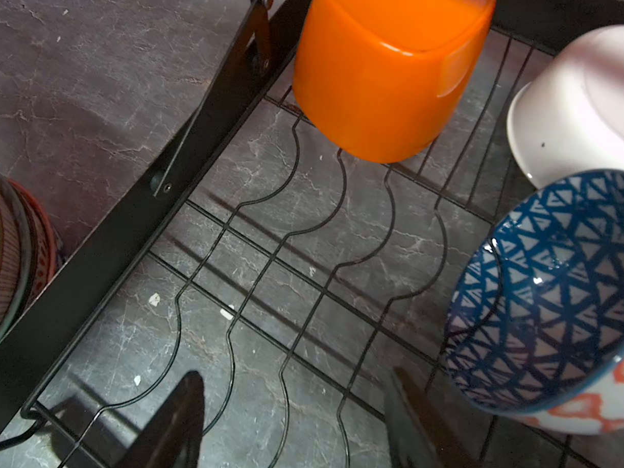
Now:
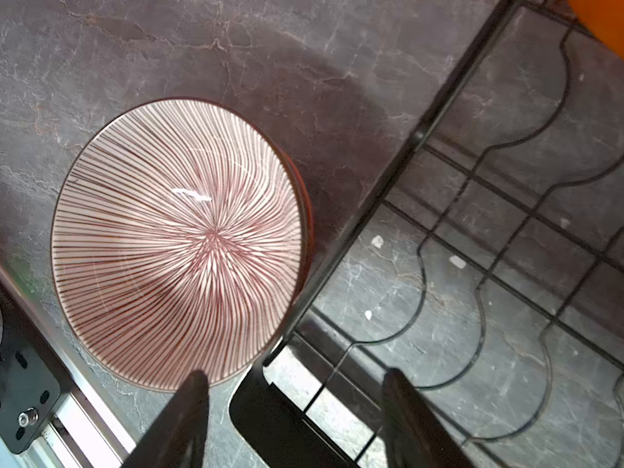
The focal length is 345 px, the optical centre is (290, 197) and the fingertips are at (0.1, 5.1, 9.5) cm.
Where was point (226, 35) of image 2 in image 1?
[31, 108]
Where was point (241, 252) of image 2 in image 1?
out of view
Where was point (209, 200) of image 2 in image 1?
out of view
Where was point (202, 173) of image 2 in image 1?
out of view
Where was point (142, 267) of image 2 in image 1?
out of view
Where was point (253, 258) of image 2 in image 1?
out of view
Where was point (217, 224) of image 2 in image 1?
out of view
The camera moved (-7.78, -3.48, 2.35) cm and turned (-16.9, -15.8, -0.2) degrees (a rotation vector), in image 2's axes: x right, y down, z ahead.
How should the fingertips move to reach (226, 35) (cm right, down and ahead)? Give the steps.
Match in image 1: (31, 108)
Lens distortion: small
Corrected for the turn = (31, 108) rotated by (16.9, 15.8, 0.2) degrees = (137, 10)
Shift in x = 137 - 226 = -89 px
Pixels from centre = 137 - 290 = -153 px
Depth = (focal length * move right - pixels from centre * move ahead) / shift = (345 * (-7.78) - (-153) * 2.35) / (-89) = (-2684.1 - (-359.55)) / (-89) = -2324.55 / (-89) = 26.1 cm
Right of the camera ~ -4.8 cm
Down from the camera ~ -11.5 cm
Offset = (right, down, depth) - fingertips = (-4.8, -11.5, 26.1) - (0.1, 5.1, 9.5) = (-4.9, -16.6, 16.6) cm
Between the fingers? no
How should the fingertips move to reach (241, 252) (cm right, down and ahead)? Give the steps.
Match in image 1: out of view, so can't triangulate
Depth by eye ~ 18.2 cm
Right of the camera ~ -2.6 cm
Down from the camera ~ 2.7 cm
Offset = (right, down, depth) - fingertips = (-2.6, 2.7, 18.2) - (0.1, 5.1, 9.5) = (-2.7, -2.4, 8.7) cm
Between the fingers? no
